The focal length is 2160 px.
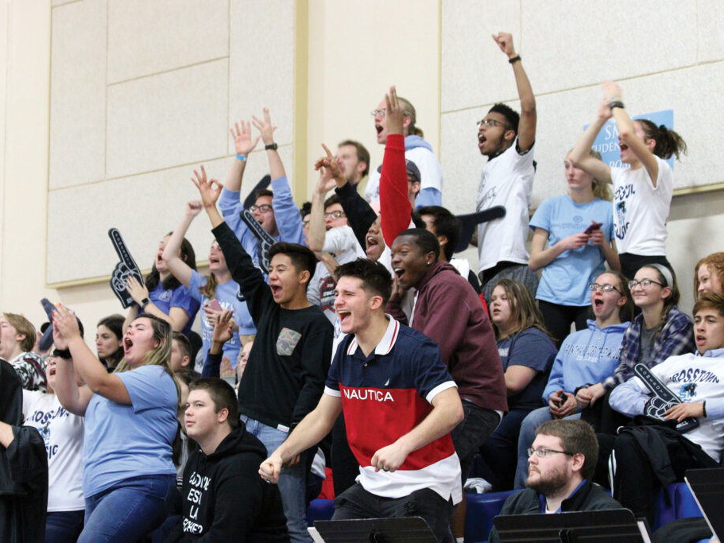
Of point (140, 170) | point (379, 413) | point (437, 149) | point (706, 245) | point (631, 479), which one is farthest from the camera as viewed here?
point (140, 170)

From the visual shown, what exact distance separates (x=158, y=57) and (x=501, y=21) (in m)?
5.01

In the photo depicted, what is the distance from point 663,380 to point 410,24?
7408 millimetres

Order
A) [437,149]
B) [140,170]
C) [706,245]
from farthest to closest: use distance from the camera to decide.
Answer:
[140,170] > [437,149] > [706,245]

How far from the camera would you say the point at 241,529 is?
9928 mm

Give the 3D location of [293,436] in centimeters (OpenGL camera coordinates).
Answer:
(-28, -67, -877)

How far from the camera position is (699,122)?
1467 centimetres

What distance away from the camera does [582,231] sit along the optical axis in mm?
14076

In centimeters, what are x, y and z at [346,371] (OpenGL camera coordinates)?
(-6, -41, -881)

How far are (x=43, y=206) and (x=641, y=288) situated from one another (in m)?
11.2

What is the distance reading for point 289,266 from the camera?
11.1 m

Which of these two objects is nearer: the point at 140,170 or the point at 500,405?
the point at 500,405

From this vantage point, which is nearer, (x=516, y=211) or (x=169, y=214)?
(x=516, y=211)

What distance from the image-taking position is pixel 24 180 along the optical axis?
2249cm

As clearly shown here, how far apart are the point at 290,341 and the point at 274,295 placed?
422mm

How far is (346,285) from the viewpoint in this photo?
8922 mm

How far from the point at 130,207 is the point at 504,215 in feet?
23.1

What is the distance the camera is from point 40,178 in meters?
22.3

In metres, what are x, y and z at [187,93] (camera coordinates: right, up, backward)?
(-1.65, 1.68, -20.34)

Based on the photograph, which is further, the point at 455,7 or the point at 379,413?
the point at 455,7

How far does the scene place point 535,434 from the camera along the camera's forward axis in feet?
38.5

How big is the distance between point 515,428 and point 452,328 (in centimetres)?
304

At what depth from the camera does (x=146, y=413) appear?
11.4 meters
